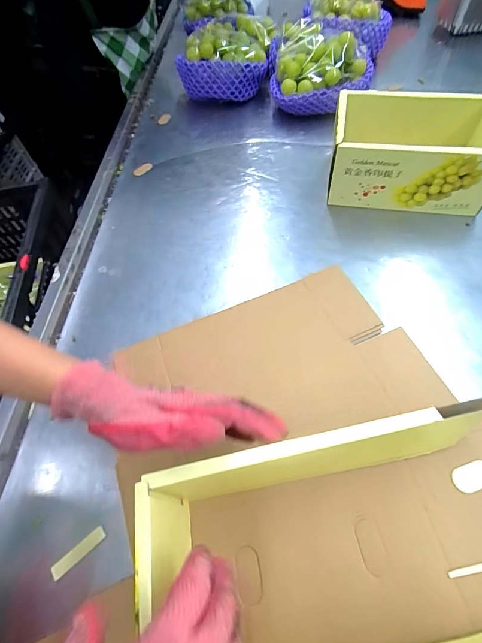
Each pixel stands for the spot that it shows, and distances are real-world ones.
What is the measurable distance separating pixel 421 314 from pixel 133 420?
361mm

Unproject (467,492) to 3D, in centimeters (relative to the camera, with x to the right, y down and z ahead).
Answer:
(20.6, 15.3, 31.8)

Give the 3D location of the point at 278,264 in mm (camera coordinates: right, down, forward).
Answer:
(54, -83, 482)

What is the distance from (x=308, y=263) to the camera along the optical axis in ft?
1.58

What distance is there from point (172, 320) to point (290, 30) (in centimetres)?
65.3

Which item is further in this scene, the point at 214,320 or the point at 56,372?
the point at 214,320

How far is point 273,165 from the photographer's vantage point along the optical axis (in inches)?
23.71

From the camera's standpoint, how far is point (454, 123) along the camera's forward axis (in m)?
0.51

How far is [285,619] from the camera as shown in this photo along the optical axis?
0.29 meters

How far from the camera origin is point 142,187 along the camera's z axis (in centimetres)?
61.2

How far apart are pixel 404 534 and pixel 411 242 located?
0.37 metres

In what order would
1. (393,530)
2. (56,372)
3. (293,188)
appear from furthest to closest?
(293,188) → (393,530) → (56,372)

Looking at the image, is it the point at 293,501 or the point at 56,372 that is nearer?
the point at 56,372

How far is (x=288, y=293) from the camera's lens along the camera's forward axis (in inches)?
17.85

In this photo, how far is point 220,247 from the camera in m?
0.52

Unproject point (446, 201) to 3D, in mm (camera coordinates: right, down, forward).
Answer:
(305, -178, 484)

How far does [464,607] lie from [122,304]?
1.523 feet

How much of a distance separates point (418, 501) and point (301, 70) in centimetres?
70.5

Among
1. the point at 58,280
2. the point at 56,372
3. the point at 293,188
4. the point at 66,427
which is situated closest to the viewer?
the point at 56,372

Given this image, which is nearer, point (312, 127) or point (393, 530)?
point (393, 530)

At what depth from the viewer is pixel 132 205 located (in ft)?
1.93

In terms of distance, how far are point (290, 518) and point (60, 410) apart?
0.22m

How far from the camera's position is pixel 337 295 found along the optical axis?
439 mm
